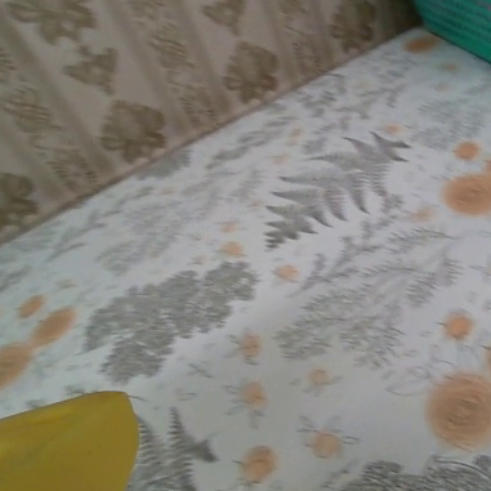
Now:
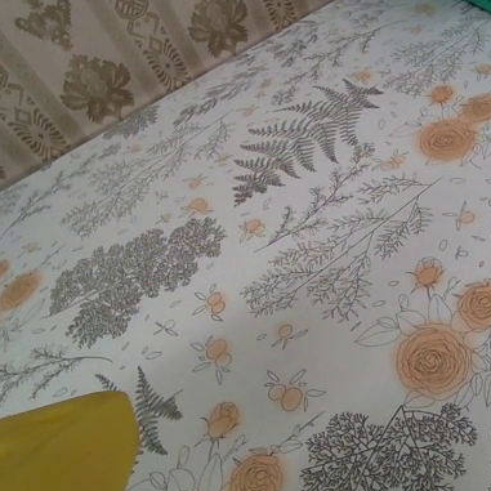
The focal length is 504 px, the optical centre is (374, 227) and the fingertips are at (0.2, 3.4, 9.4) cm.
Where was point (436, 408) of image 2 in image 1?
[469, 459]
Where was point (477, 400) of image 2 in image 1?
out of view
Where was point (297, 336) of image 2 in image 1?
[330, 383]
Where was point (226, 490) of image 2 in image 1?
out of view
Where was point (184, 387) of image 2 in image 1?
[219, 429]
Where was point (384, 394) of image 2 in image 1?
[418, 444]
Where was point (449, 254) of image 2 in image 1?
[478, 306]
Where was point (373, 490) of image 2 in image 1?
out of view
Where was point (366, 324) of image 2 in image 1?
[398, 372]
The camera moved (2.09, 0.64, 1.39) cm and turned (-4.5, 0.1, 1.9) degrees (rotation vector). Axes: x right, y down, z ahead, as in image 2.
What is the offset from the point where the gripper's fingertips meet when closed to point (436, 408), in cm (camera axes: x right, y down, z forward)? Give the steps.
In image 1: (469, 459)
Lens distortion: small
Without the rotation = (469, 459) rotated by (4.5, -0.1, -1.9) degrees = (472, 409)
Parallax in x = 472 - 436 = 36 px
Pixels from centre = 472 - 374 = 98 px
Depth = (focal length · move right - pixels from centre · move ahead) / parallax = (504 · 2.09 - 98 · 1.39) / 36 = (1053.36 - 136.22) / 36 = 917.14 / 36 = 25.5 cm
Right of the camera = (x - centre x) · depth / focal length = (436 - 374) · 25.5 / 504 = 3.1 cm
Down from the camera = (y - centre y) · depth / focal length = (408 - 227) · 25.5 / 504 = 9.2 cm
From the fingertips = (right, down, depth) - fingertips = (3.1, 9.2, 25.5) - (0.2, 3.4, 9.4) = (2.9, 5.8, 16.1) cm
Between the fingers? no
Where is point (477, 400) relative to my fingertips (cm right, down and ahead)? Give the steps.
In image 1: out of view, so can't triangulate
Estimated depth ≈ 24.5 cm
Right of the camera = (x - centre x) · depth / focal length = (477 - 374) · 24.5 / 504 = 5.0 cm
Down from the camera = (y - centre y) · depth / focal length = (400 - 227) · 24.5 / 504 = 8.4 cm
From the fingertips = (right, down, depth) - fingertips = (5.0, 8.4, 24.5) - (0.2, 3.4, 9.4) = (4.8, 5.0, 15.1) cm
Between the fingers? no
